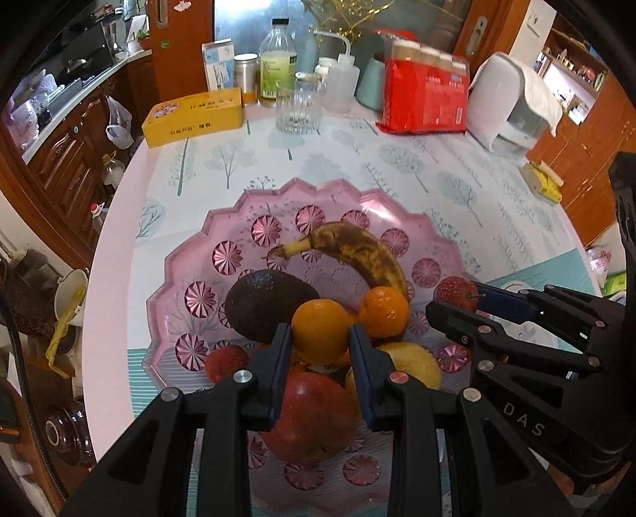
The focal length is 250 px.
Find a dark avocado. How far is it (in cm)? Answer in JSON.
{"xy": [266, 306], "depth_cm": 16.9}
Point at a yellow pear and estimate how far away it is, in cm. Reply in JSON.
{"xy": [413, 364], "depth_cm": 15.0}
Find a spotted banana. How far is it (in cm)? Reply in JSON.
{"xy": [358, 247], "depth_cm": 20.8}
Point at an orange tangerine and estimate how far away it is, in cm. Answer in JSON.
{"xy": [320, 330], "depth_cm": 11.6}
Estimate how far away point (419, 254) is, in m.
0.22
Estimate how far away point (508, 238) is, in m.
0.34
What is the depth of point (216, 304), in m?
0.19
